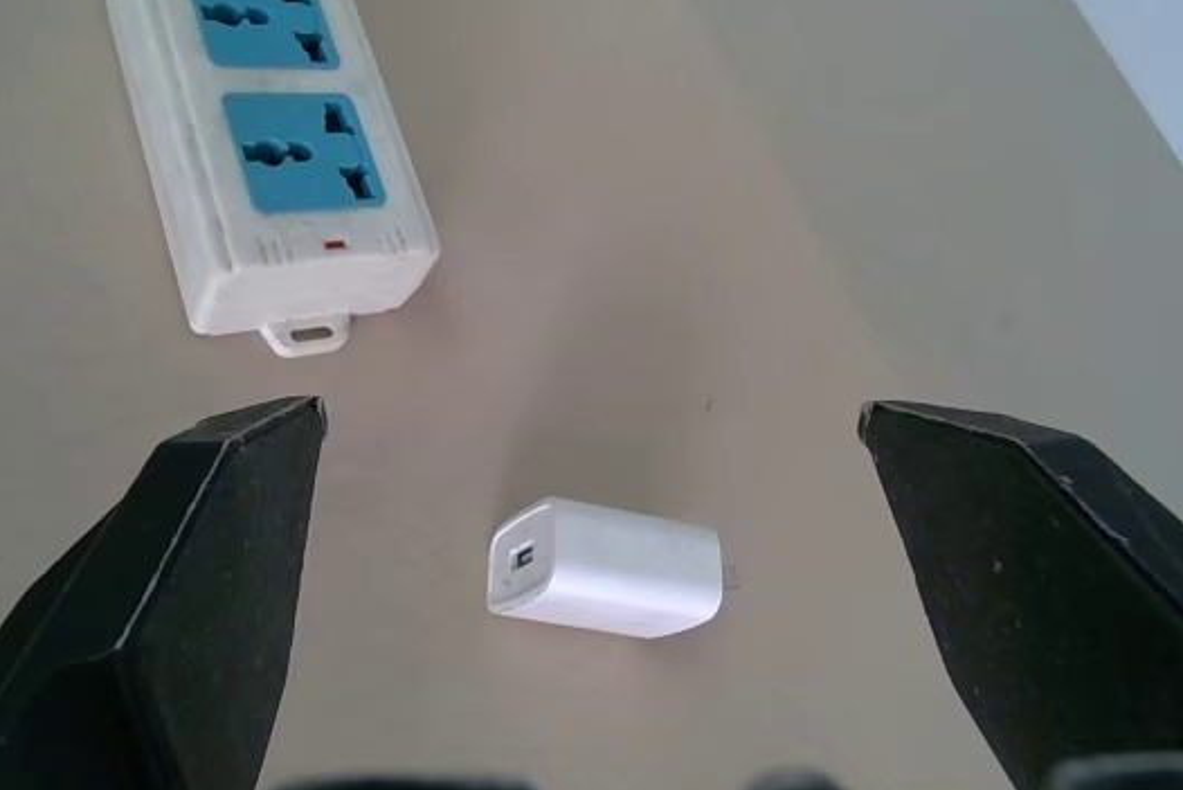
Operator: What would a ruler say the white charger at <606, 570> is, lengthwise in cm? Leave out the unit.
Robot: 5.9
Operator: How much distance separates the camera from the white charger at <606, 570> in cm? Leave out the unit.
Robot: 20.7
